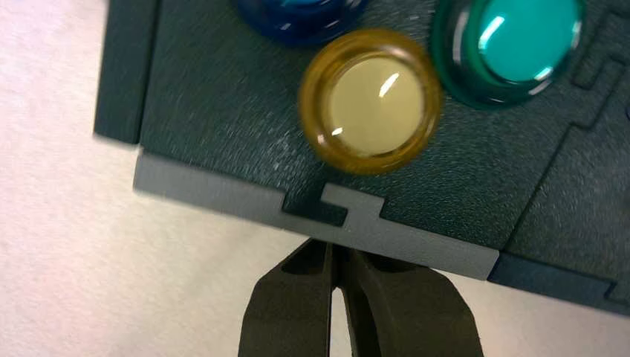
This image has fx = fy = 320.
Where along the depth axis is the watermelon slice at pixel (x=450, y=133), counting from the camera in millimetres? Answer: The camera can't see the watermelon slice from here.
Straight-line distance, the spot at (x=35, y=129) to the grey edge strip at pixel (x=223, y=194) in millimetres? Answer: 136 mm
Now find how far the spot at (x=218, y=300) is from the spot at (x=163, y=178). In millimetres, please. Answer: 129 mm
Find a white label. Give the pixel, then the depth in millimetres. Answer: I can't spot any white label.
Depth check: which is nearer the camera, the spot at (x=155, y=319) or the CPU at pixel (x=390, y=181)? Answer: There isn't a CPU in this view.
